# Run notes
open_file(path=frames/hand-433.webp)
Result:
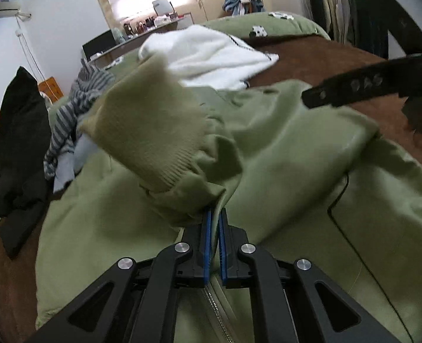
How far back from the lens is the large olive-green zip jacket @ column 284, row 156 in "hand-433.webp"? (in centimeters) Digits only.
18.6

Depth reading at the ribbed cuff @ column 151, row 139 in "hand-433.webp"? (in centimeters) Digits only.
9.2

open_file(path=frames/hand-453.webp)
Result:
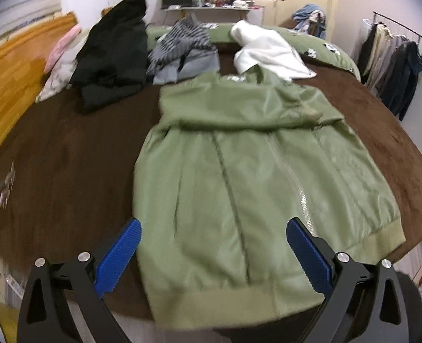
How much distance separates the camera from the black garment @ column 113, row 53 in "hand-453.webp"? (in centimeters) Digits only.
53.8

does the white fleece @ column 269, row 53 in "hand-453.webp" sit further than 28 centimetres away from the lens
Yes

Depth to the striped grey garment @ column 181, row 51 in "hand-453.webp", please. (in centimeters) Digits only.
54.8

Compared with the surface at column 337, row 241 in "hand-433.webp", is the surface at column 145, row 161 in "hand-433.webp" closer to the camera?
Yes

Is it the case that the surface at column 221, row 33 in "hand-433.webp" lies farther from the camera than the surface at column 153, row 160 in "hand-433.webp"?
Yes

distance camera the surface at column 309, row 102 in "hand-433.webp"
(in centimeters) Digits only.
13.9

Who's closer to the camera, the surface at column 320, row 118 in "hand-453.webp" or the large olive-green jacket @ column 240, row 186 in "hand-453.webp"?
large olive-green jacket @ column 240, row 186 in "hand-453.webp"

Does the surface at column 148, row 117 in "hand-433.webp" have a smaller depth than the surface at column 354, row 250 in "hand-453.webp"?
Yes

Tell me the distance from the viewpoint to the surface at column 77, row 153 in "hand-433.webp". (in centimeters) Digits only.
33.2

